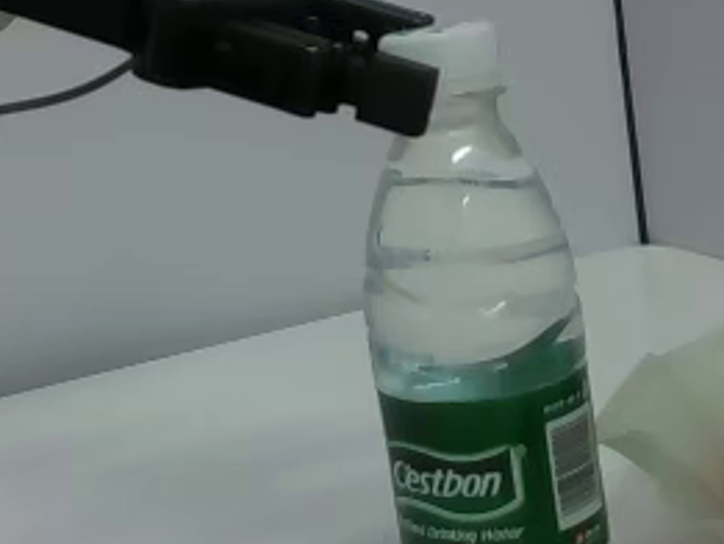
Q: Which is closer to the camera if you compare the spot at (217, 437) and the spot at (453, 514)?
A: The spot at (453, 514) is in front.
Q: What is the direct line distance between the spot at (533, 45) and the spot at (453, 514)?
A: approx 50.2cm
Q: Which has the lower depth value, the spot at (631, 414) or the spot at (450, 273)?
A: The spot at (450, 273).
Q: Estimate depth: the spot at (533, 45).
A: That's 91.7cm.
Q: What distance separates the spot at (489, 451) from the camera?
A: Around 44.9cm.
Q: What depth does the camera see the spot at (717, 512) at?
A: Estimated at 49.2cm.
